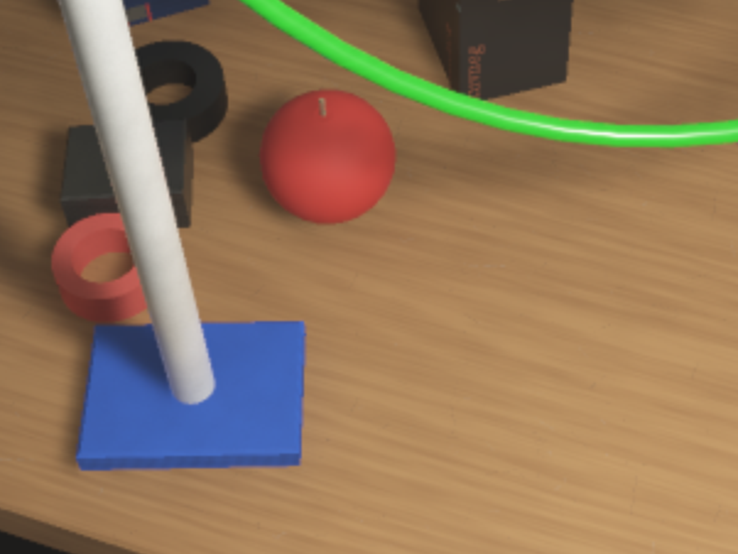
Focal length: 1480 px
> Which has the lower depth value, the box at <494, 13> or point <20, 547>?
The box at <494, 13> sits closer.
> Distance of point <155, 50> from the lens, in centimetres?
It's about 78.2 cm away.
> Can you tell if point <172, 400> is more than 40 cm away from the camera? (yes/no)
Yes.
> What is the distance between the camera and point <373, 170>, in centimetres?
Roughly 69.6 cm from the viewpoint.
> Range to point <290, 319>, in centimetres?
70.0 cm.
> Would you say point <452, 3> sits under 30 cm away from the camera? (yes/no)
No.
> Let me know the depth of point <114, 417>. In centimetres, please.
It's about 65.6 cm away.
